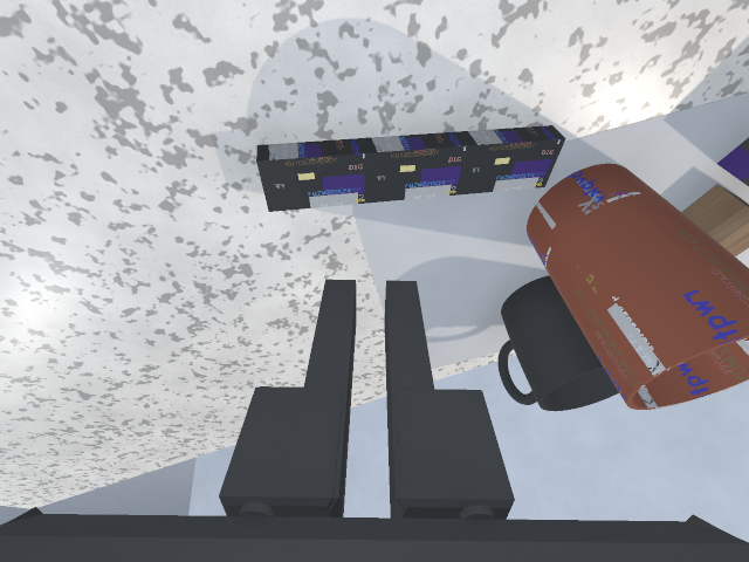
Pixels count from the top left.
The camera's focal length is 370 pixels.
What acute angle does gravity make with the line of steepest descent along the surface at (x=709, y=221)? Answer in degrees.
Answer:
0
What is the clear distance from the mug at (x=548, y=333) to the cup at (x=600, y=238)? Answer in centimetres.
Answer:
2.7
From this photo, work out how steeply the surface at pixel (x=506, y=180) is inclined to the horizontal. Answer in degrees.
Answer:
0
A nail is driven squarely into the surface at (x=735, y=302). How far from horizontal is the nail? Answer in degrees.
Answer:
0
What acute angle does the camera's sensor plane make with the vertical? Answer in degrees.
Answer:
40
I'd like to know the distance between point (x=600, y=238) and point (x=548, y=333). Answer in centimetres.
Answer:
11.3
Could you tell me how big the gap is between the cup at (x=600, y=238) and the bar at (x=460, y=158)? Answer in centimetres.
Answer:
2.2
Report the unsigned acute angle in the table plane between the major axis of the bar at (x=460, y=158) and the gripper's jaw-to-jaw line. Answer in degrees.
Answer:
0
